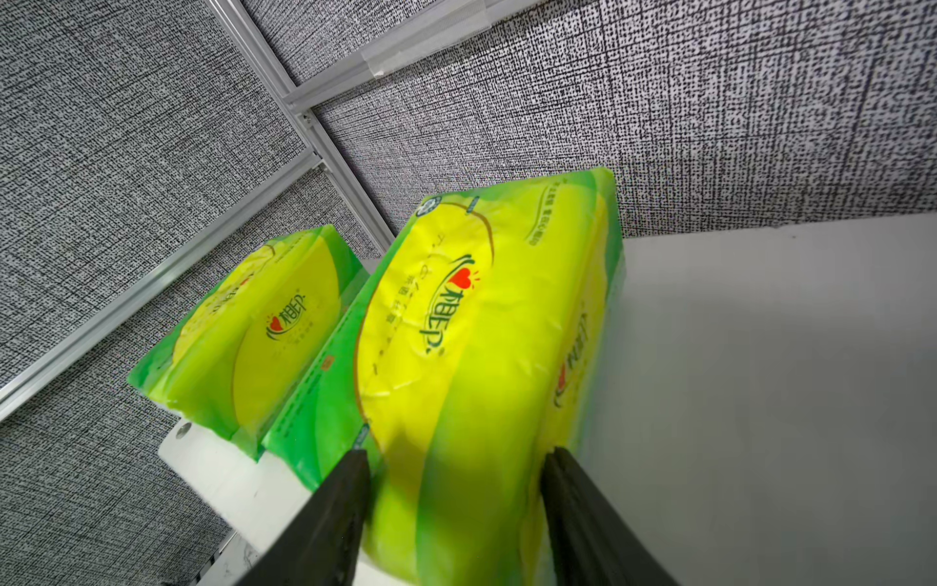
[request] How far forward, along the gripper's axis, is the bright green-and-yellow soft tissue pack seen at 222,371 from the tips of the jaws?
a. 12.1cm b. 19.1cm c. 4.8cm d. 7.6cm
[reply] d. 7.6cm
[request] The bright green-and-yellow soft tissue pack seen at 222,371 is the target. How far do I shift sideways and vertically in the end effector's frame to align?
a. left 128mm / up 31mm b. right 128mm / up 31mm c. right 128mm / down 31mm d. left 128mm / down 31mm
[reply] d. left 128mm / down 31mm
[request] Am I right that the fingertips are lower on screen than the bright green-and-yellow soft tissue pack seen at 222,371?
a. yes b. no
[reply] a. yes
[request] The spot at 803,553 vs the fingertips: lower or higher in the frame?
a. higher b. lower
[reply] b. lower
